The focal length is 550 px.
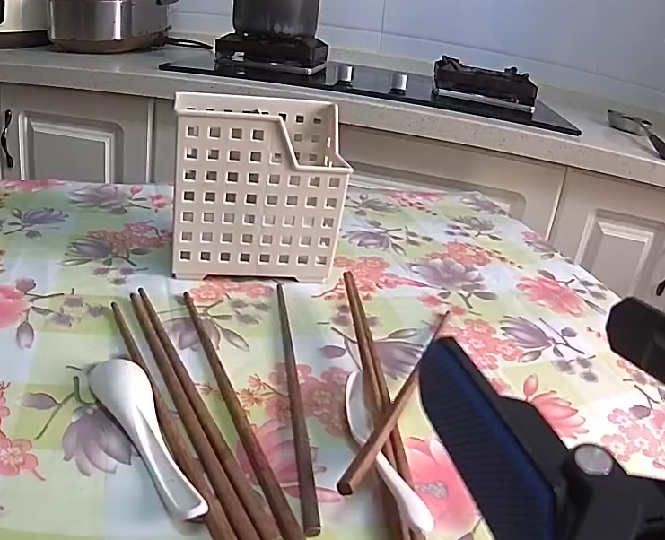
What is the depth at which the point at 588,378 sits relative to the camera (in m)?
0.425

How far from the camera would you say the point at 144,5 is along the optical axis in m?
1.161

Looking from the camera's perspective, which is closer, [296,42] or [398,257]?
[398,257]

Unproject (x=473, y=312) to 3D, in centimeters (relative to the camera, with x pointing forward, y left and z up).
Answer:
(49.9, -13.1, -4.1)

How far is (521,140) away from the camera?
0.853 m

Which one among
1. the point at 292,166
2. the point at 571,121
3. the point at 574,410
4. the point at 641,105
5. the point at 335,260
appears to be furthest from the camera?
the point at 641,105

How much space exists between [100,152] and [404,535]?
0.955m

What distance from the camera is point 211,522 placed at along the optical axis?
25.0cm

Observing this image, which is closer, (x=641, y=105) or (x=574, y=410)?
(x=574, y=410)

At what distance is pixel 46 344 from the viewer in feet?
1.138

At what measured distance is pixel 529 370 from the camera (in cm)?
42.7

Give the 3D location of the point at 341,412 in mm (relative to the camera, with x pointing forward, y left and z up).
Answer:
(352, -9, -92)

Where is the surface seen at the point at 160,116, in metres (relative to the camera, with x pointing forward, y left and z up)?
(0.943, 0.309, 0.279)

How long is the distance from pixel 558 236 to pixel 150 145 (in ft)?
2.517

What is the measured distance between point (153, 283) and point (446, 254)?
31.7 cm

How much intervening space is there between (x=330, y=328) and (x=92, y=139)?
773mm

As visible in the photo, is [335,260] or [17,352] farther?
[335,260]

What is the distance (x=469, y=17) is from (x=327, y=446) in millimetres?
1287

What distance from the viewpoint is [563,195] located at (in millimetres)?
899

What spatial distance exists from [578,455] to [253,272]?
41.3cm

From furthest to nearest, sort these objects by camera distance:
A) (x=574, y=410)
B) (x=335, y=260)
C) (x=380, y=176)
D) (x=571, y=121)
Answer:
(x=571, y=121)
(x=380, y=176)
(x=335, y=260)
(x=574, y=410)

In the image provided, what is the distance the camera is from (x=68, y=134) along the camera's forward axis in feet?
3.240

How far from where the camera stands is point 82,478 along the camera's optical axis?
0.851 feet
